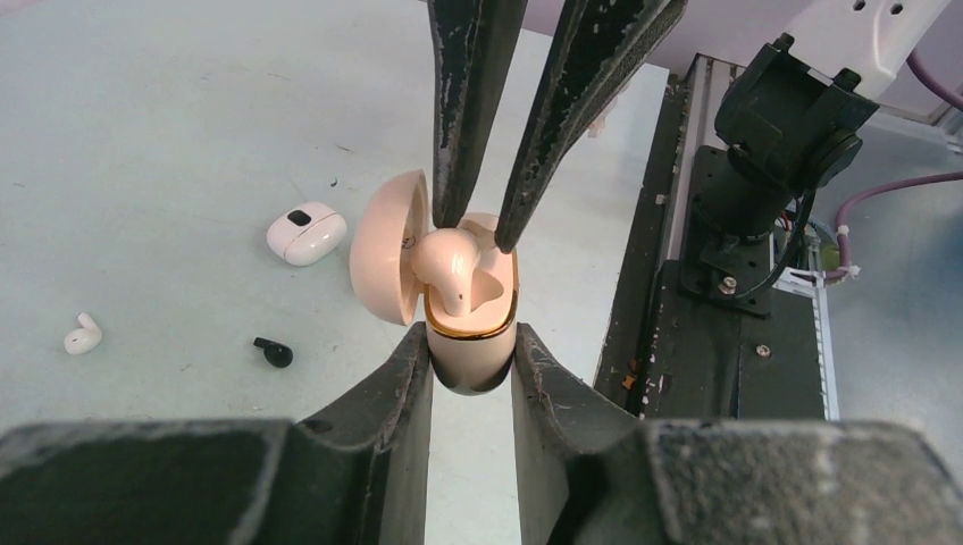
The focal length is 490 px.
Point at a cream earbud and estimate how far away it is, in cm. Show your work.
Pixel: (446, 252)
Endpoints: (411, 264), (472, 275)
Apparent size = sqrt((472 - 411)**2 + (275 - 264)**2) = 62 px
Physical size ~ 1.4 cm
Depth = focal length * physical size / apparent size = 490 * 1.4 / 62 = 11.1 cm
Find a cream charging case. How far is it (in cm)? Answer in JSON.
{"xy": [469, 340], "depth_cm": 10.9}
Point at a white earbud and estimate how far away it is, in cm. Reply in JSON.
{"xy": [82, 340], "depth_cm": 29.8}
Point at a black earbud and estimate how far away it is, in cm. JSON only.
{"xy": [278, 354], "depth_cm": 30.3}
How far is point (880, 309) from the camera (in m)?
0.391
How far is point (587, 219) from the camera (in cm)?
42.2
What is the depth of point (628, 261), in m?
0.406
